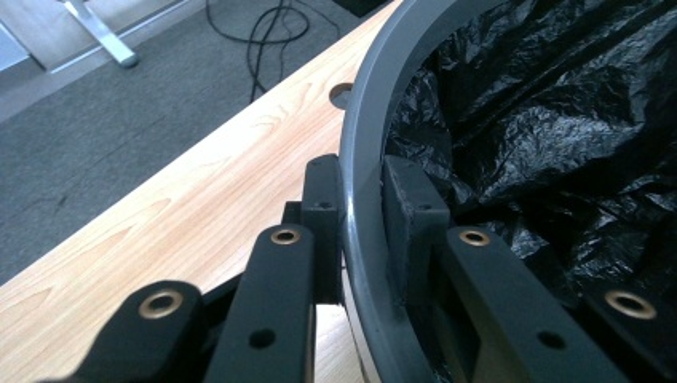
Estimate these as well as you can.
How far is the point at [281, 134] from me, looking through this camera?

Roughly 17.5 inches.

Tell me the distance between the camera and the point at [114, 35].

Roughly 55.4 inches.

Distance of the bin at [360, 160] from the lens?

Roughly 4.0 inches.

